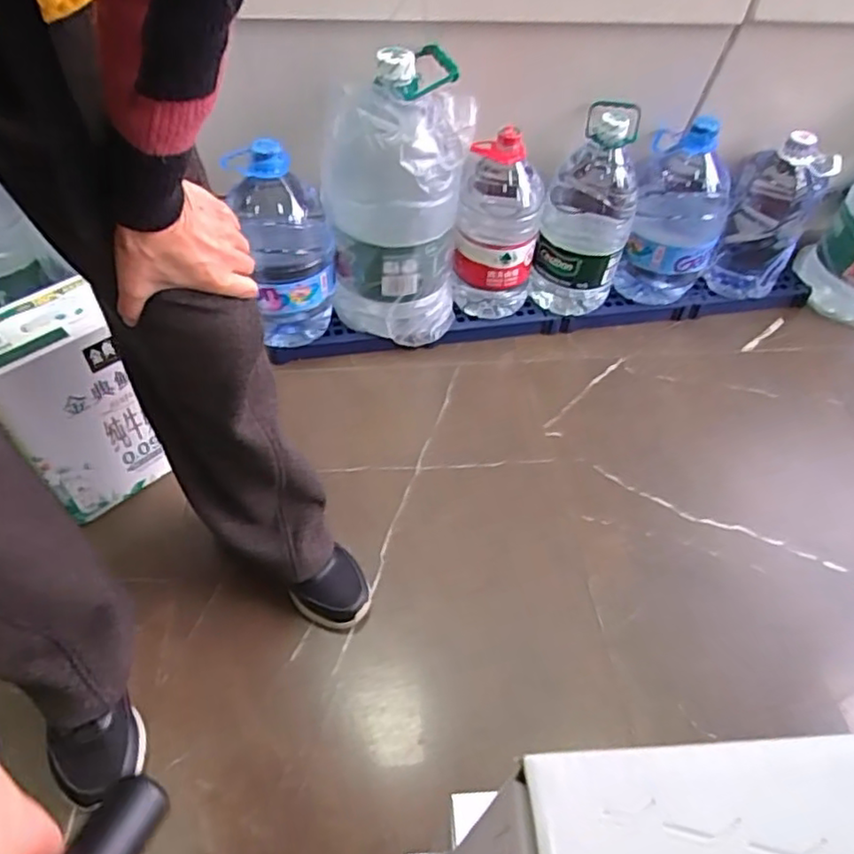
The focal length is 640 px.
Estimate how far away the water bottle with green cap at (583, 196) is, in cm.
117.2
